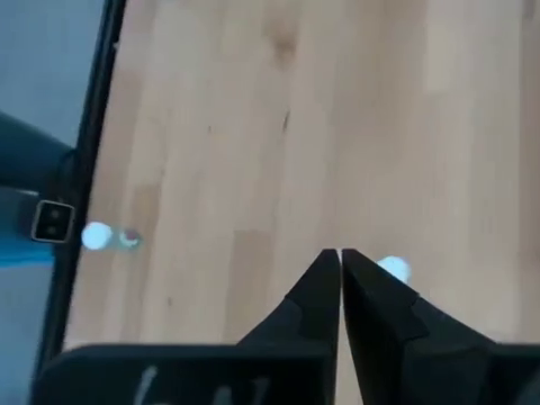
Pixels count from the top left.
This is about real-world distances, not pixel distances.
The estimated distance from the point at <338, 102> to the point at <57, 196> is 33.0 cm.
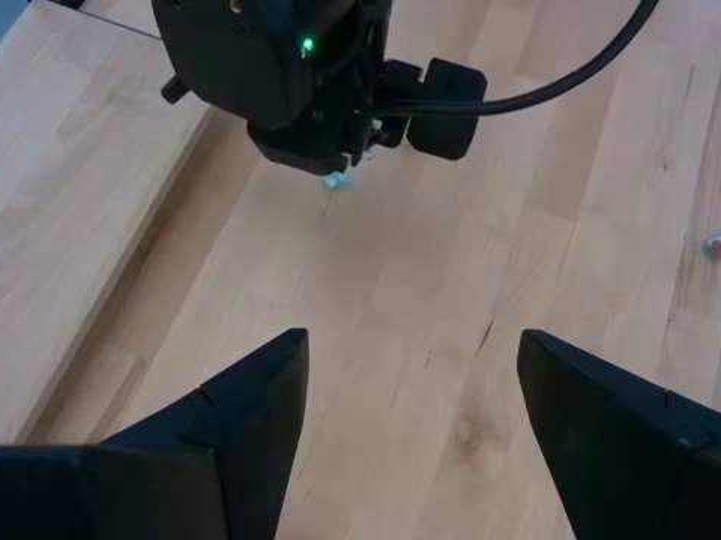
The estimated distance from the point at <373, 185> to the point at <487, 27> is 21.2 cm.
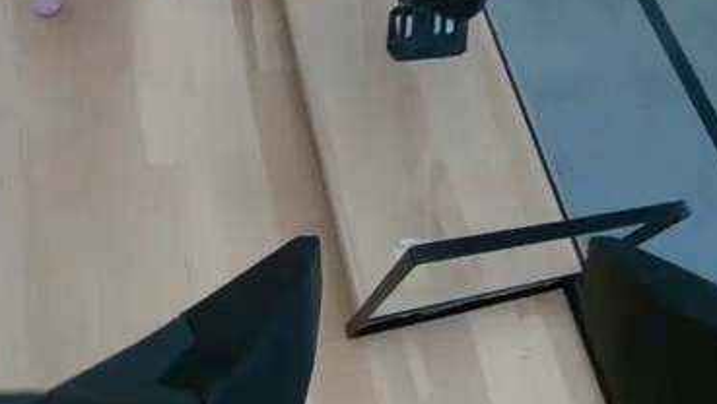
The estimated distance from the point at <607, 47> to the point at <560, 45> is 16.4 cm.
